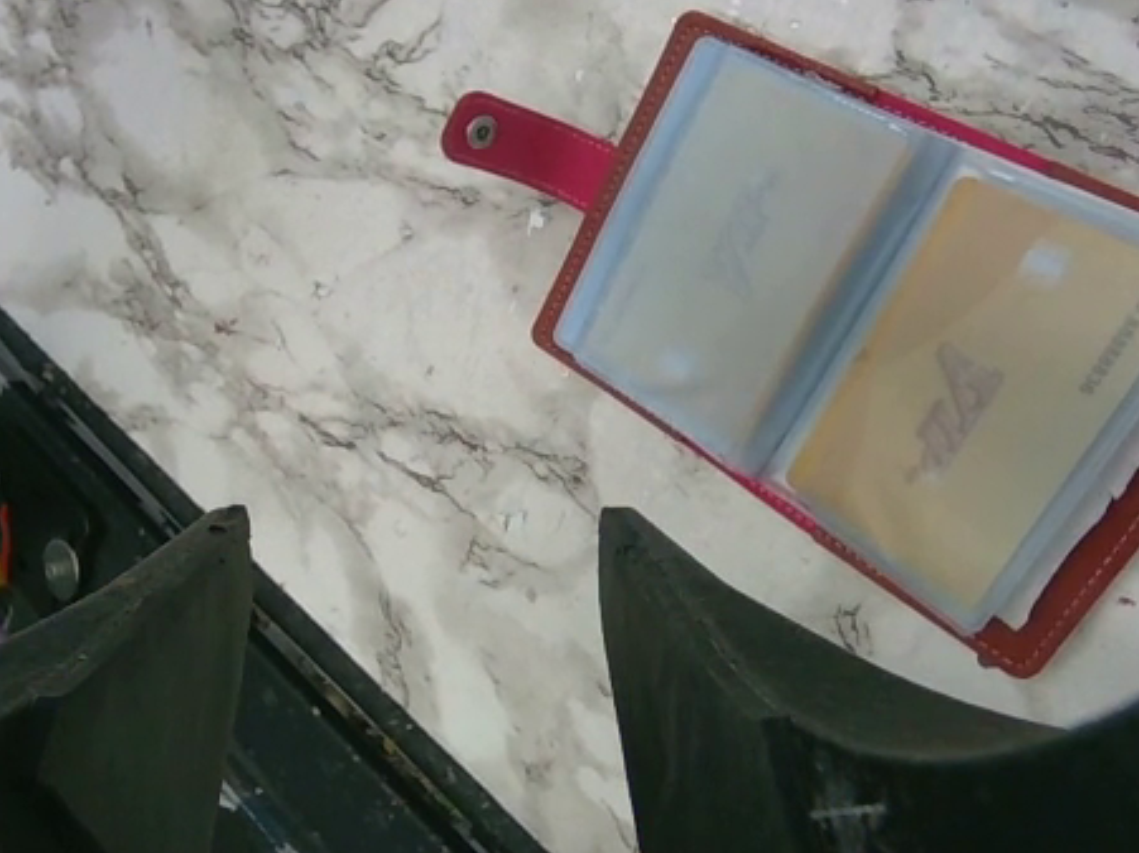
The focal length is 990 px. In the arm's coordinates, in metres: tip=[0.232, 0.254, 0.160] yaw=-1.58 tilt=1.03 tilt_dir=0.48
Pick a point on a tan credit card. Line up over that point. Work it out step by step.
Tan credit card: pixel (1021, 321)
Spot straight below the gripper: (768, 464)
Gap right in the image ≈ 0.060 m
Gap up in the image ≈ 0.034 m
Image right, in the arm's axes = (cos(yaw), sin(yaw)) = (cos(-1.58), sin(-1.58)) = (-0.009, -1.000)
Image up, in the arm's axes = (-sin(yaw), cos(yaw)) = (1.000, -0.009)
Move = gap right × image right + gap up × image up = 0.060 × (-0.009, -1.000) + 0.034 × (1.000, -0.009) = (0.033, -0.060) m
New position = tip + move = (0.232, 0.254) + (0.033, -0.060) = (0.265, 0.194) m
Distance to move = √(0.033² + (-0.060)²) = 0.068 m
Lined up to begin with (within 0.02 m)? 0.068 ≥ 0.02, so no
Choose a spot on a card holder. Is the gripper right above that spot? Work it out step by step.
Card holder: pixel (971, 359)
Spot straight below the gripper: (768, 464)
Gap right in the image ≈ 0.050 m
Gap up in the image ≈ 0.025 m
Image right, in the arm's axes = (cos(yaw), sin(yaw)) = (cos(-1.58), sin(-1.58)) = (-0.009, -1.000)
Image up, in the arm's axes = (-sin(yaw), cos(yaw)) = (1.000, -0.009)
Move = gap right × image right + gap up × image up = 0.050 × (-0.009, -1.000) + 0.025 × (1.000, -0.009) = (0.025, -0.050) m
New position = tip + move = (0.232, 0.254) + (0.025, -0.050) = (0.257, 0.204) m
Distance to move = √(0.025² + (-0.050)²) = 0.056 m
Lined up (within 0.02 m)? 0.056 ≥ 0.02, so no
